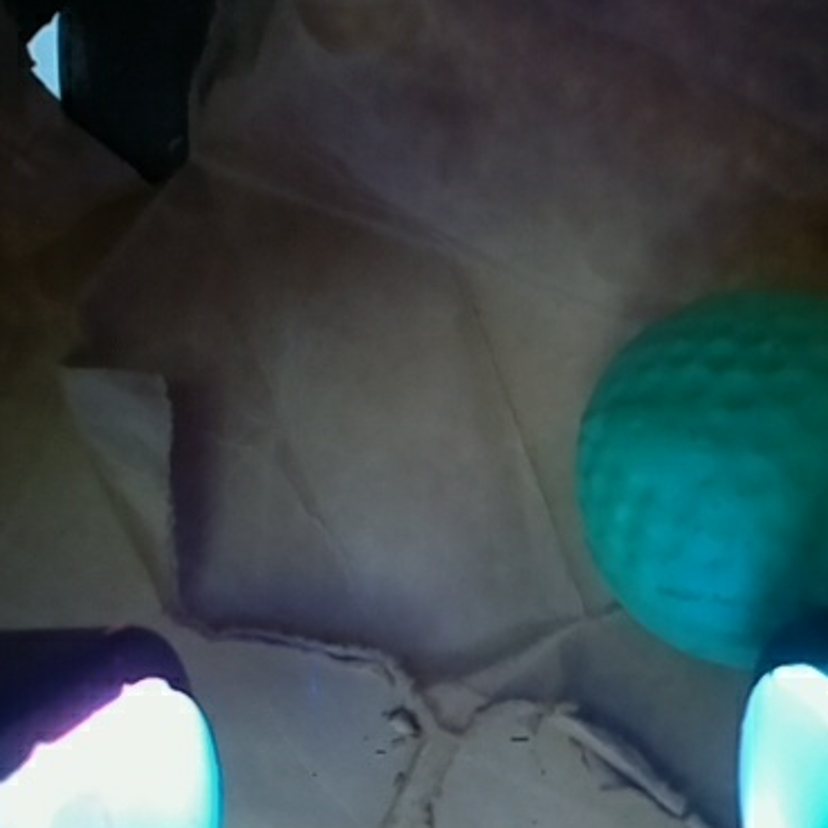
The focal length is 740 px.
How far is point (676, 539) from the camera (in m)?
0.069
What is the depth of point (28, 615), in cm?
9.9
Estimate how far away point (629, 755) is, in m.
0.092
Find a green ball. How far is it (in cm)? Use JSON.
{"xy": [775, 472], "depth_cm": 6.5}
